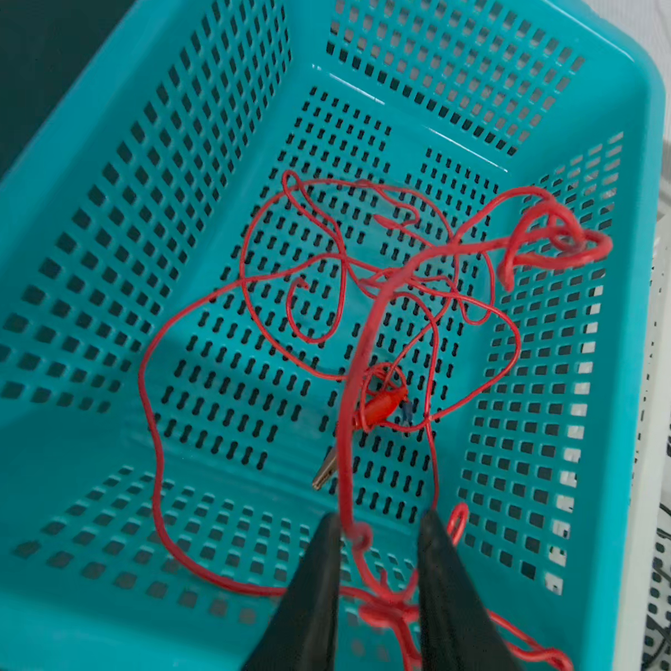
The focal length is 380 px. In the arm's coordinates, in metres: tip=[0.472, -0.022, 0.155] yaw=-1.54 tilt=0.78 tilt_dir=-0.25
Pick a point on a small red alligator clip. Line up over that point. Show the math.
Small red alligator clip: pixel (379, 407)
Where the gripper would land: (311, 482)
Gap right in the image ≈ 0.038 m
Gap up in the image ≈ 0.040 m
Image right, in the arm's axes = (cos(yaw), sin(yaw)) = (cos(-1.54), sin(-1.54)) = (0.031, -1.000)
Image up, in the arm's axes = (-sin(yaw), cos(yaw)) = (1.000, 0.031)
Move = gap right * image right + gap up * image up = 0.038 * (0.031, -1.000) + 0.040 * (1.000, 0.031) = (0.041, -0.037) m
Goal = tip + move = (0.472, -0.022) + (0.041, -0.037) = (0.513, -0.059) m
Length of the move = sqrt(0.041^2 + (-0.037)^2) = 0.055 m
Already lined up (within 0.02 m)? 0.055 >= 0.02, so no
